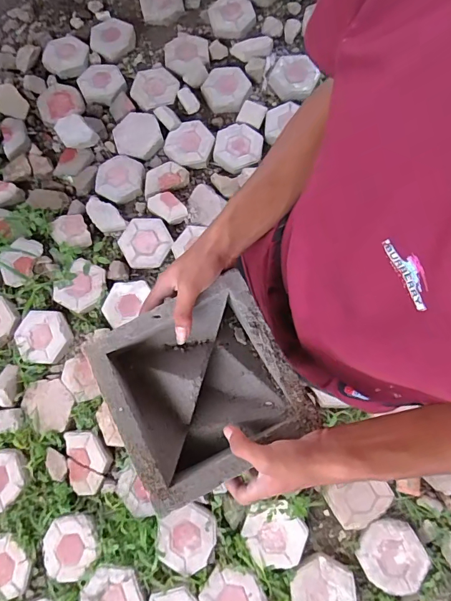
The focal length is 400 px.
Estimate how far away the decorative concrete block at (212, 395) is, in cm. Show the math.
Edge pixels: (161, 303), (244, 473)
Real size ≈ 21.8 cm
Size in pixels = √((244 − 161)² + (473 − 303)²) = 189 px
Distance from the camera = focal length × real size / size in pixels = 400 × 21.8 / 189 = 46.1 cm
